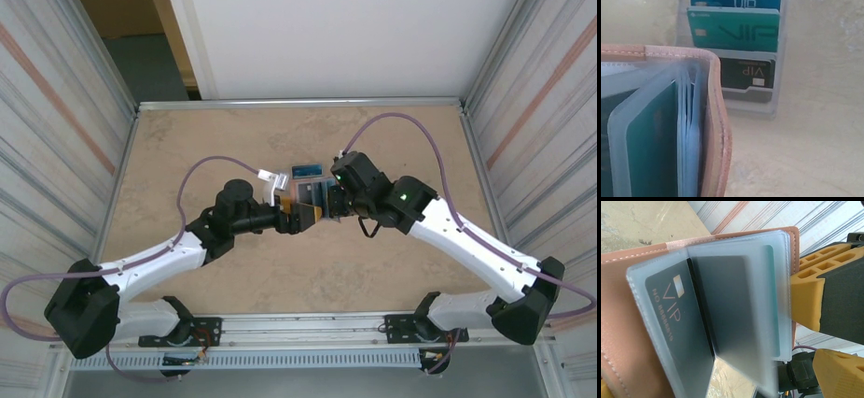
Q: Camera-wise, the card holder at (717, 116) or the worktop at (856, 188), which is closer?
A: the card holder
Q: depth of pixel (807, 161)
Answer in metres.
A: approximately 0.313 m
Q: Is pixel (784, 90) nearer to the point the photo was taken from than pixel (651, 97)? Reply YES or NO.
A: NO
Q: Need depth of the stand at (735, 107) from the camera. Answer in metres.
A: approximately 0.337 m
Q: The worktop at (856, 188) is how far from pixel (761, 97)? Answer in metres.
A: approximately 0.124 m
